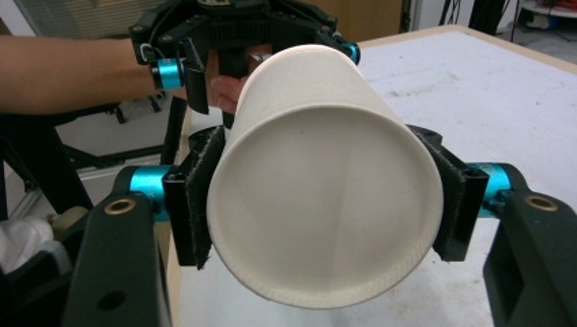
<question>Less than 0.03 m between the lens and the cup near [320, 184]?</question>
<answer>No.</answer>
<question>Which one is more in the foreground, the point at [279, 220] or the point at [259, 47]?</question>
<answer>The point at [279, 220].</answer>
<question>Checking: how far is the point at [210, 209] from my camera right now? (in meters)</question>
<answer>About 0.076 m.</answer>
